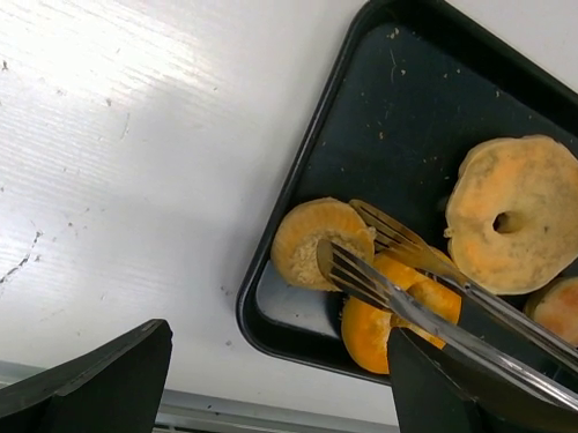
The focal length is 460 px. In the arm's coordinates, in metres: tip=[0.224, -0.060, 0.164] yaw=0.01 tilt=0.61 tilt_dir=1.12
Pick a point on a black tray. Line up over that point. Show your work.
Black tray: at (424, 86)
Where the gripper would land: (214, 227)
Error right in the picture ≈ 0.140 m
Error up in the picture ≈ 0.088 m
Picture right, in the arm's axes = (cos(yaw), sin(yaw)) = (cos(0.01), sin(0.01)) = (1.000, 0.010)
Picture up, in the arm's axes = (-sin(yaw), cos(yaw)) = (-0.010, 1.000)
Move = error right × picture right + error up × picture up = 0.140 × (1.000, 0.010) + 0.088 × (-0.010, 1.000) = (0.139, 0.089) m
New position = tip + move = (0.224, -0.060) + (0.139, 0.089) = (0.363, 0.029) m
Length of the move = √(0.139² + 0.089²) = 0.165 m
Lined up before moving (within 0.02 m)? 0.165 ≥ 0.02, so no
